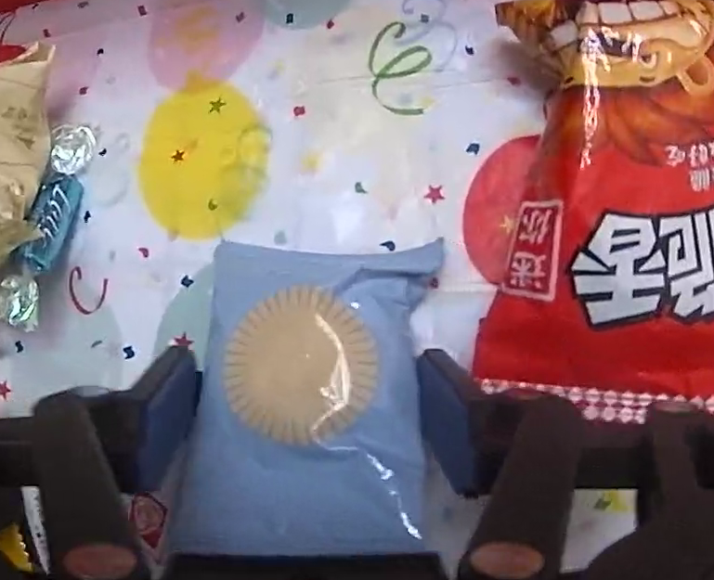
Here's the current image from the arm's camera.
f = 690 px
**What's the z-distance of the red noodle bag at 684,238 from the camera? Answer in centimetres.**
Close to 13.8 cm.

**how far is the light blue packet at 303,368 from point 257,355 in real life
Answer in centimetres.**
Around 1.0 cm, point to point.

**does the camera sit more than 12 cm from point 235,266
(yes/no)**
yes

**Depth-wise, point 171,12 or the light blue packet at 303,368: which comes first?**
Should be the light blue packet at 303,368.

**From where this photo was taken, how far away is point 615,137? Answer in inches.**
It's 5.5 in away.

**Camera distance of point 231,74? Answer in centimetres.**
It's roughly 20.0 cm from the lens.

